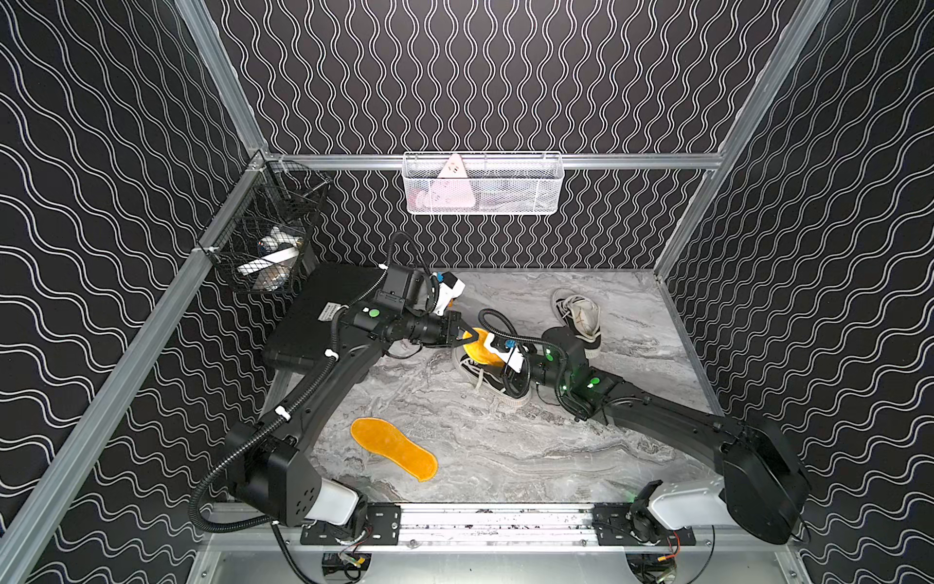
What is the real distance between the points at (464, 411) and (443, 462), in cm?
13.2
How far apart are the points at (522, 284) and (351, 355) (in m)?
0.788
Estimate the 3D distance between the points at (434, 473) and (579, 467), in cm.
33.3
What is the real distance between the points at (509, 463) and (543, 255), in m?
0.684
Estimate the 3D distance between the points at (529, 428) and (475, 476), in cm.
17.5
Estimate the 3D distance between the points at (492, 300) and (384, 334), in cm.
63.9
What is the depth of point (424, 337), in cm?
65.4
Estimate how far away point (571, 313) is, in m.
1.005
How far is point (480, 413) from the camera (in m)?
0.915
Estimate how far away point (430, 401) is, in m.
0.938
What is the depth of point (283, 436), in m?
0.422
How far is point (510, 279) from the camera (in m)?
1.212
